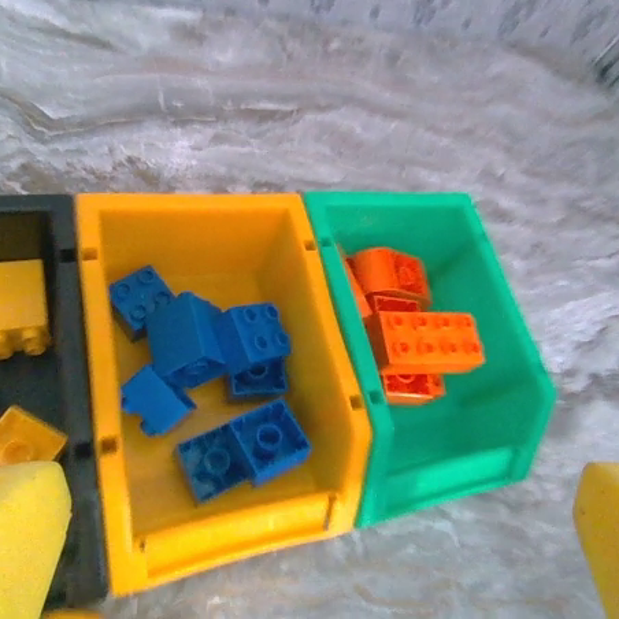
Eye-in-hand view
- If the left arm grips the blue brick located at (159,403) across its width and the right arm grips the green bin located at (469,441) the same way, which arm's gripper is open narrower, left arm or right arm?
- Left arm.
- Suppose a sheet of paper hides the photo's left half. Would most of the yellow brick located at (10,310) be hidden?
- Yes.
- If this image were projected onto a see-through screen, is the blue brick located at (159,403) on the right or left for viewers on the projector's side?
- Left.
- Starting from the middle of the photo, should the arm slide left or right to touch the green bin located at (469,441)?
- Right.
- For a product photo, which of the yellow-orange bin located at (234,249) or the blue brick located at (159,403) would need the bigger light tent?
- The yellow-orange bin.
